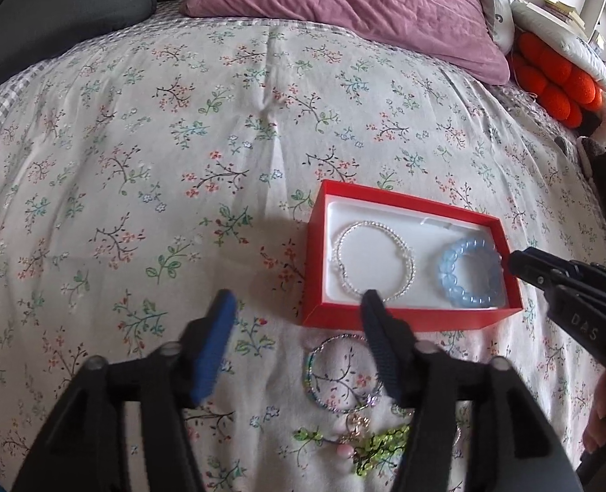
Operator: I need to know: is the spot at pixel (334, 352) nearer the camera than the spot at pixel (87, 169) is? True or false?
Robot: True.
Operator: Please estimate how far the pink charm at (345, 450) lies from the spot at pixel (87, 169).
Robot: 14 inches.
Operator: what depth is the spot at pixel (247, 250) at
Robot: 8 inches.
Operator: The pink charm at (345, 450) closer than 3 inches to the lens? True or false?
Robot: False.
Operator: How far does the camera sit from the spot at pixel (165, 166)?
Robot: 9 inches.
